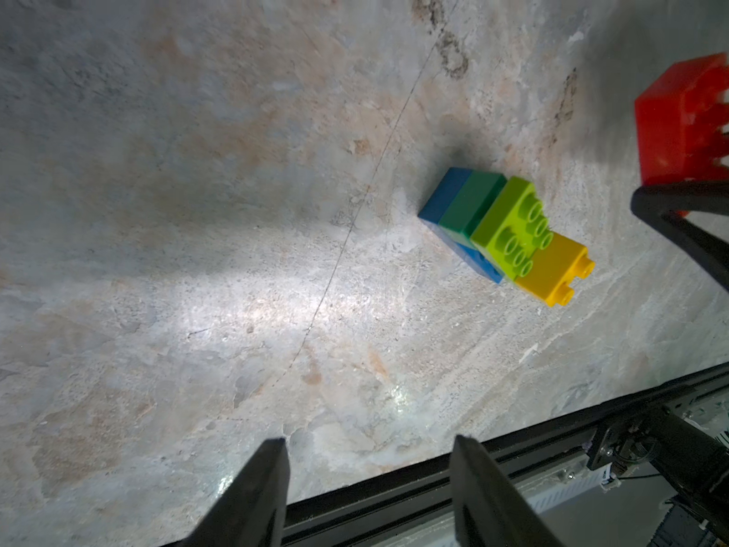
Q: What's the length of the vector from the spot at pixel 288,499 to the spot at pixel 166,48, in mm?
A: Close to 237 millimeters.
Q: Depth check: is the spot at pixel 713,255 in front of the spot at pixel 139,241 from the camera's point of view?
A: no
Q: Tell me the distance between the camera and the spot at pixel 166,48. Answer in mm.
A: Around 111 millimeters.
